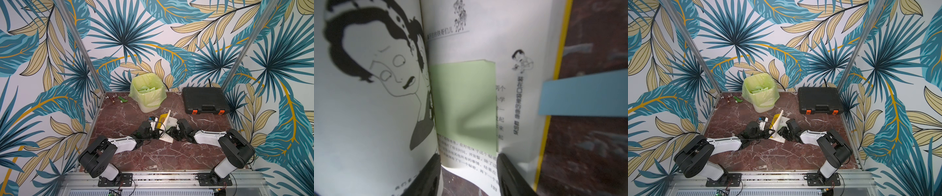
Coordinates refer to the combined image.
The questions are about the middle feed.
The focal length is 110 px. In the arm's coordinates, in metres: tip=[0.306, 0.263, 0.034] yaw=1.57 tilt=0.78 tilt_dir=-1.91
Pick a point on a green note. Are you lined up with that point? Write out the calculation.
Green note: at (463, 105)
Spot straight below the gripper: (477, 152)
Error right in the image ≈ -0.013 m
Error up in the image ≈ 0.041 m
Image right, in the arm's axes = (cos(yaw), sin(yaw)) = (cos(1.57), sin(1.57)) = (0.001, 1.000)
Image up, in the arm's axes = (-sin(yaw), cos(yaw)) = (-1.000, 0.001)
Move = error right × image right + error up × image up = -0.013 × (0.001, 1.000) + 0.041 × (-1.000, 0.001) = (-0.041, -0.013) m
New position = tip + move = (0.306, 0.263) + (-0.041, -0.013) = (0.265, 0.250) m
Length of the move = √((-0.041)² + (-0.013)²) = 0.043 m
Lined up (within 0.02 m)? 0.043 ≥ 0.02, so no
